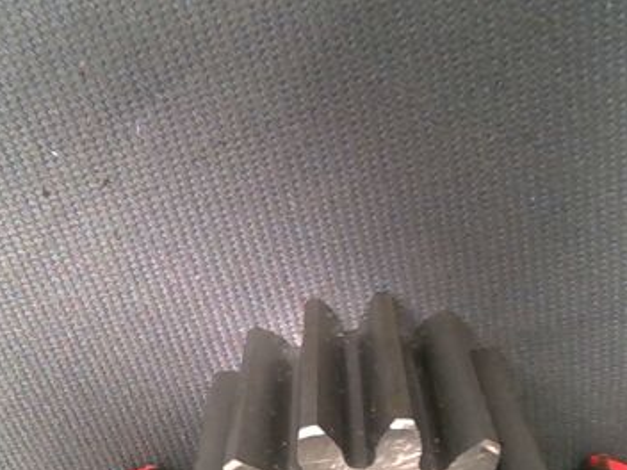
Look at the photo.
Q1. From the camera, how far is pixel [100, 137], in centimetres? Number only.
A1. 7

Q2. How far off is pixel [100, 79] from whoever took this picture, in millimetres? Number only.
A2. 71

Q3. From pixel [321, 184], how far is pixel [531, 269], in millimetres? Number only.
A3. 27

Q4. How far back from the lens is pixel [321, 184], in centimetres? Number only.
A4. 8

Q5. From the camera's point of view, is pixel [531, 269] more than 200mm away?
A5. no

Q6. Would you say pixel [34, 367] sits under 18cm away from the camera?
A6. yes

